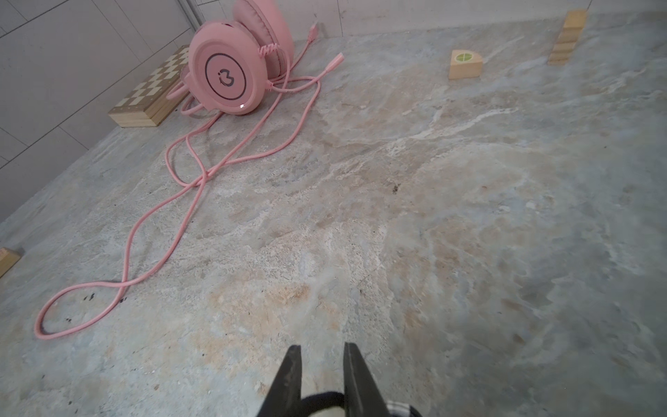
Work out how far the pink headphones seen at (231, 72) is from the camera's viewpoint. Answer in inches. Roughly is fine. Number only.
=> 12
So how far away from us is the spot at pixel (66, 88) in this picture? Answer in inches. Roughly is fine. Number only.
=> 18
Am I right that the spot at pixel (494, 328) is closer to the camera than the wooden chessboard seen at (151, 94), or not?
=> yes
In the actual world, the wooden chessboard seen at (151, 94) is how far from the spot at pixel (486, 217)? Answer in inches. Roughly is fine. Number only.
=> 22
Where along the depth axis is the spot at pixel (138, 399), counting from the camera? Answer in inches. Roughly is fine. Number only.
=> 7
